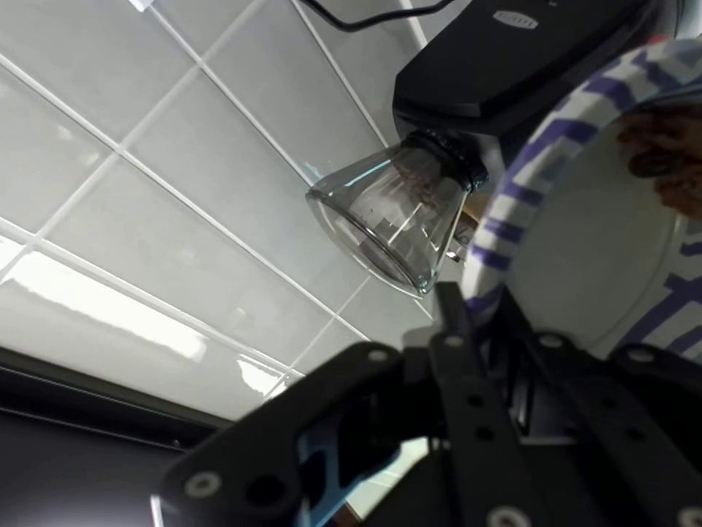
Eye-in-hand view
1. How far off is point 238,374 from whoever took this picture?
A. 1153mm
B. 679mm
B
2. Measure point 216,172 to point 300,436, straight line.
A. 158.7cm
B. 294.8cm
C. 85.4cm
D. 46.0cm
D
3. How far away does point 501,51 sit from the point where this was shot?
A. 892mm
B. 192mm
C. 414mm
C
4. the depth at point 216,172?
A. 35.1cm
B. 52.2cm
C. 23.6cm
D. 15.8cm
B
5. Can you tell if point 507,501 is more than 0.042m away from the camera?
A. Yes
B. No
A
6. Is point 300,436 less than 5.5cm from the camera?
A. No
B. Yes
A
